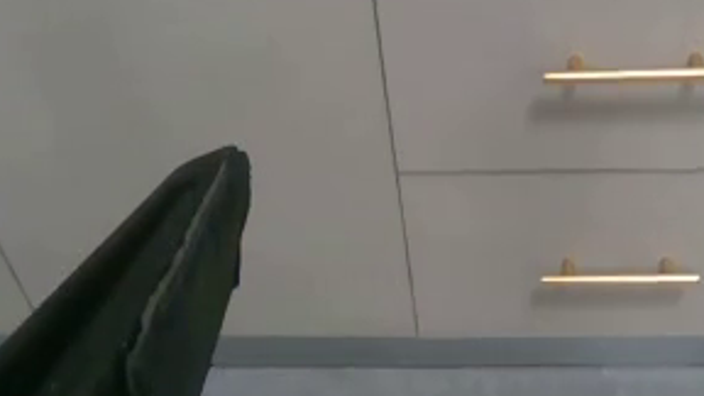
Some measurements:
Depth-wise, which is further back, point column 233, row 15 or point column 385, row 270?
Point column 385, row 270, by depth.
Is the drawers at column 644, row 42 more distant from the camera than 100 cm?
no
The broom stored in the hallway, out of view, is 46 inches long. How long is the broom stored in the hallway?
The broom is 46 inches long.
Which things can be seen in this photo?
Cabinet fronts, gold bar handles, a dark pointed object, floor
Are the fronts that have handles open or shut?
Shut
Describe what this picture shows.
A dark, pointed object with a lighter ridge sticks up in front of pale cabinet fronts with gold bar handles.
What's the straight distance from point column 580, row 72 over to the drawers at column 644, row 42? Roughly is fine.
I'd say 6 cm.
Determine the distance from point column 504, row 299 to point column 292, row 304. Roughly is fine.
Roughly 23 cm in a straight line.
